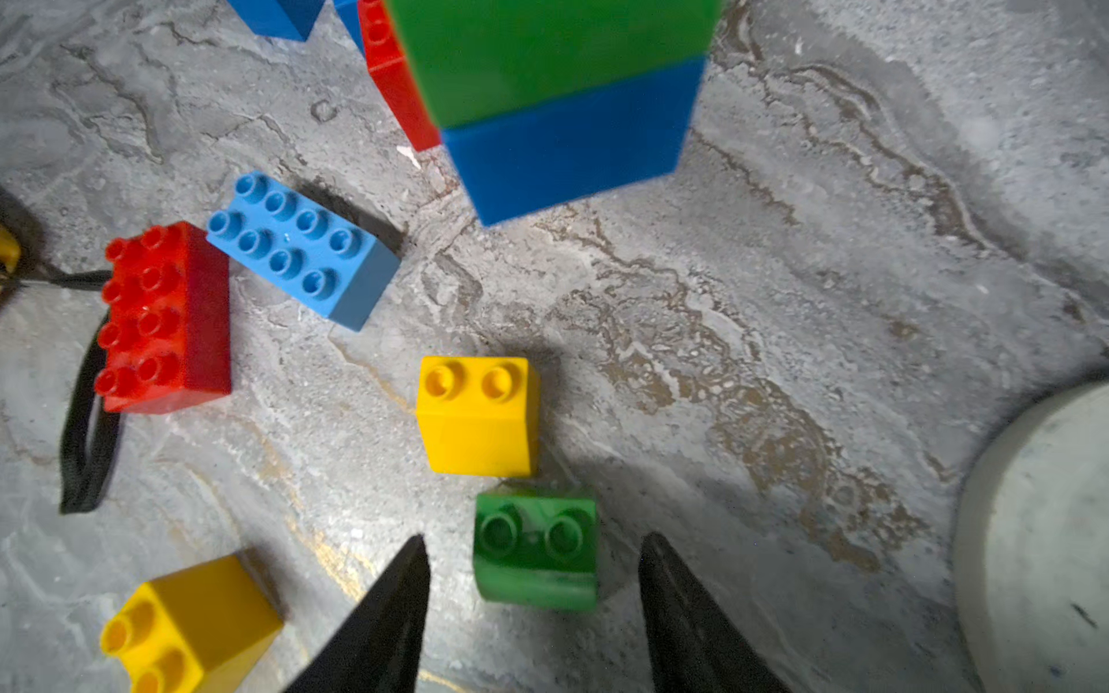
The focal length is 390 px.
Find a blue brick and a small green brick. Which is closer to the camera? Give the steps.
Blue brick: at (325, 261), depth ≈ 13.8 cm
Small green brick: at (533, 532), depth ≈ 10.0 cm
Comparison: 10.0 < 13.8
Closer to the camera: small green brick
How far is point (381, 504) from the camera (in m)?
0.135
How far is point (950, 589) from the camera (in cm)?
10.7
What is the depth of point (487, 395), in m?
0.109
